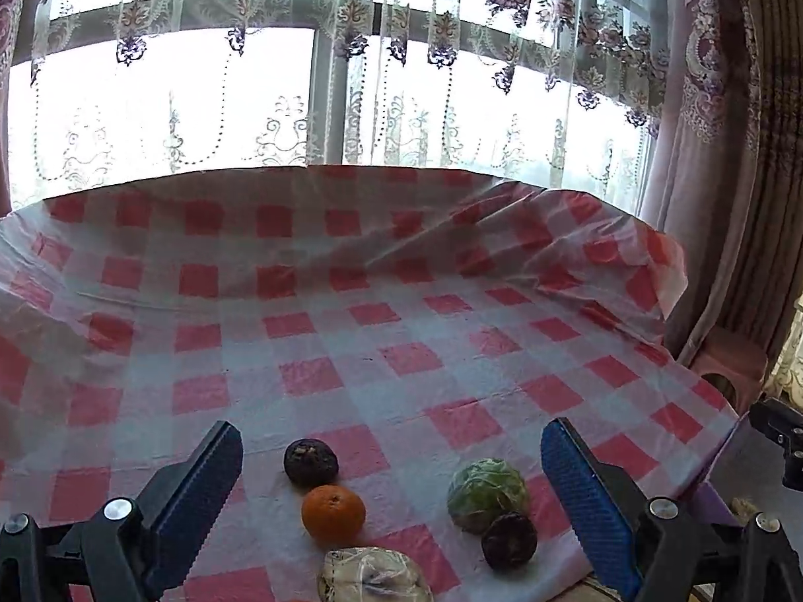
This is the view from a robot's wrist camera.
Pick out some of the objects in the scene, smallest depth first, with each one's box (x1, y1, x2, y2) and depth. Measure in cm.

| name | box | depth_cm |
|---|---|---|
| orange fruit | [301, 485, 366, 545] | 22.9 |
| green cabbage | [447, 459, 530, 535] | 25.5 |

